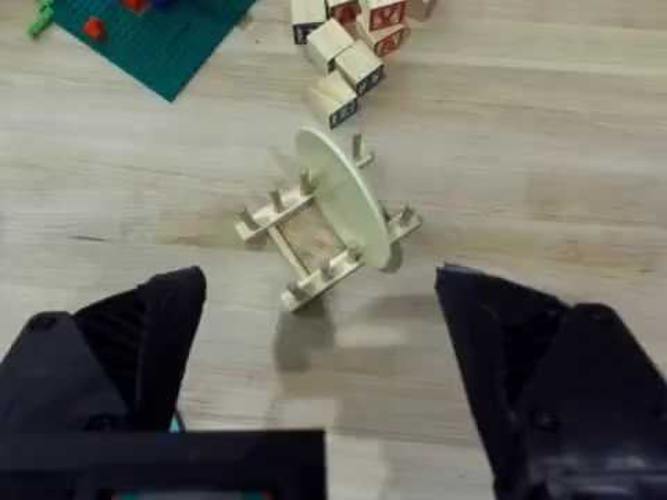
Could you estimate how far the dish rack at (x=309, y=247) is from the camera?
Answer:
Approx. 42.0 cm.
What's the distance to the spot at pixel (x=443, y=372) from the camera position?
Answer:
Approx. 40.1 cm.
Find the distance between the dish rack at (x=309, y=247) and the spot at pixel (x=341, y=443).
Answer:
Approx. 15.5 cm.
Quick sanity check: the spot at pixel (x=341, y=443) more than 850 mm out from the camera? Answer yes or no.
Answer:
No.
